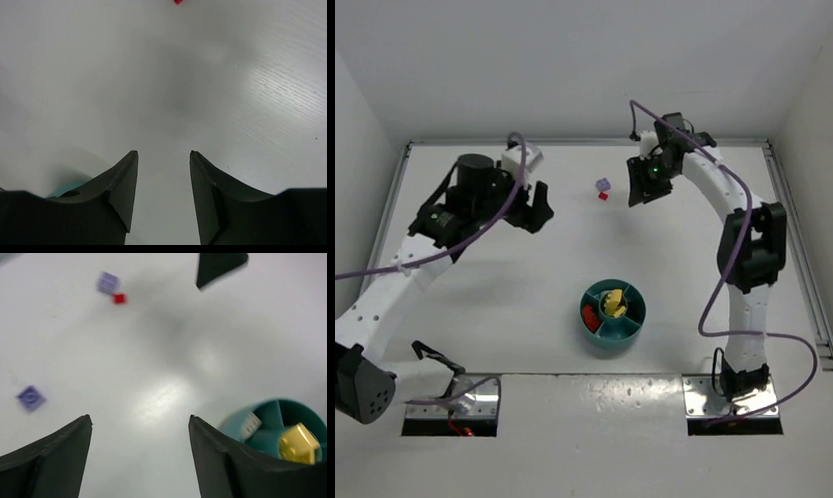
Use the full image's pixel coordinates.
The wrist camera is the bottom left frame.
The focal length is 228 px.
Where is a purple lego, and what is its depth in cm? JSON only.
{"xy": [31, 398], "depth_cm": 38.0}
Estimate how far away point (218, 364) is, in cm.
44.0
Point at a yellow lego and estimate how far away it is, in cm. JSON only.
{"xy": [297, 443], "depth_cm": 28.8}
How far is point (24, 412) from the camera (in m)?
0.391
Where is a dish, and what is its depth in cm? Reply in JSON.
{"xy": [234, 427], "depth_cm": 34.4}
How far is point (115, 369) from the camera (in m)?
0.421
